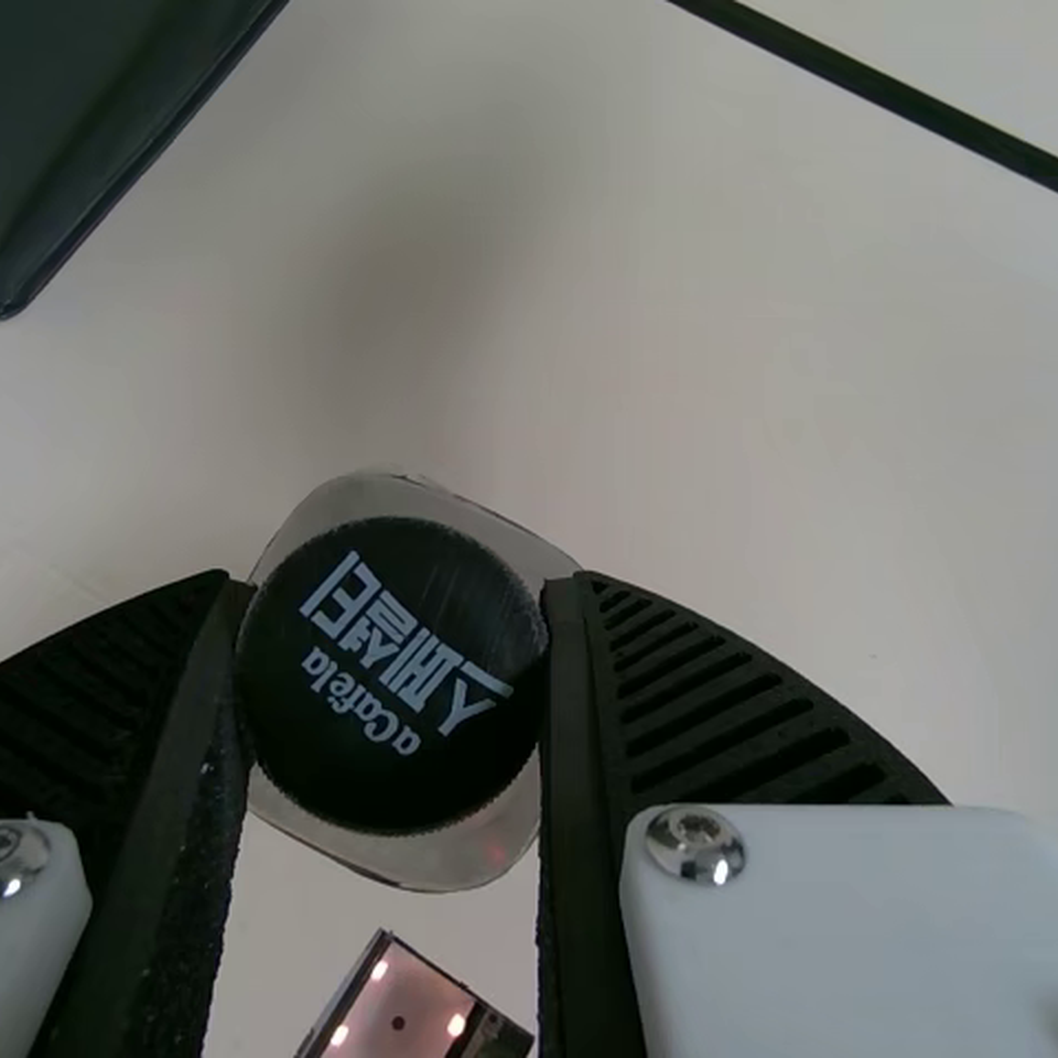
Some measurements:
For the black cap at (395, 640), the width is 4 cm.
